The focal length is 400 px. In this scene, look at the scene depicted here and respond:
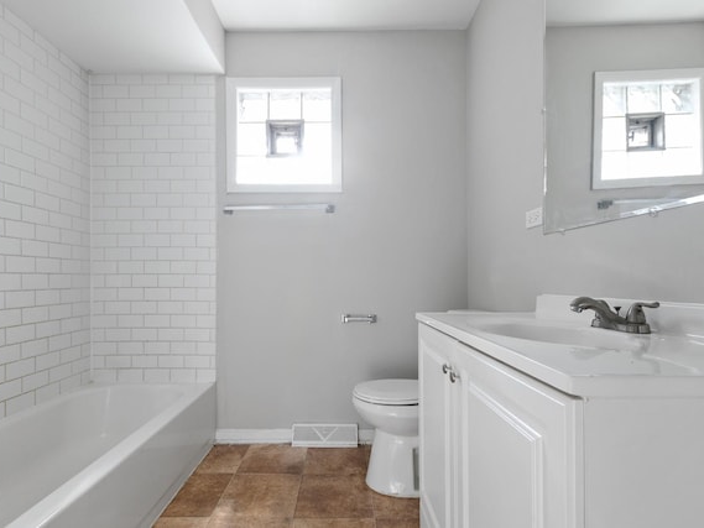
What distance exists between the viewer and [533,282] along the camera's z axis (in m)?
1.68

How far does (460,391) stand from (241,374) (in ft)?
5.73

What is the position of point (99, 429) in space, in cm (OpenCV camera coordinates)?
(-143, 94, 223)

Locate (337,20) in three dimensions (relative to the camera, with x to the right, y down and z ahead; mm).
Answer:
(-90, -1442, 2385)

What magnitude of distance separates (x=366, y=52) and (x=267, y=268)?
147cm

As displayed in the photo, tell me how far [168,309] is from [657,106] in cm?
246

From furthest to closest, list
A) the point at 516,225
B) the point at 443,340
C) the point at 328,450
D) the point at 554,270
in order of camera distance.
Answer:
1. the point at 328,450
2. the point at 516,225
3. the point at 554,270
4. the point at 443,340

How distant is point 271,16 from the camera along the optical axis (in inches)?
92.1

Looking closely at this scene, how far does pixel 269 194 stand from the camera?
2471 mm

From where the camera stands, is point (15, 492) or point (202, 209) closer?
point (15, 492)

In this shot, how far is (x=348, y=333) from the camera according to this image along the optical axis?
248 centimetres

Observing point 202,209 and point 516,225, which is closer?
point 516,225

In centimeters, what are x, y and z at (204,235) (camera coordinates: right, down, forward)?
(-91, -18, 246)

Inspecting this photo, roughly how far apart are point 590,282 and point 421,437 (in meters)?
0.80

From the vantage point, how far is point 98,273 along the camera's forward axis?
2.44 m

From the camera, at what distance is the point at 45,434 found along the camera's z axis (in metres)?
1.93

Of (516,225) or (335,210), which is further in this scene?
(335,210)

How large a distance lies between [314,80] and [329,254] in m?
1.07

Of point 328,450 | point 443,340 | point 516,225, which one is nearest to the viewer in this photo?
point 443,340

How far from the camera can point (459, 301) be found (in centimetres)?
250

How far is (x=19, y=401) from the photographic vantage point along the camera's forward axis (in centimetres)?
188

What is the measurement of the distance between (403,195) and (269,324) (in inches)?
45.2

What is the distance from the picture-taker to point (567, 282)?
4.76ft
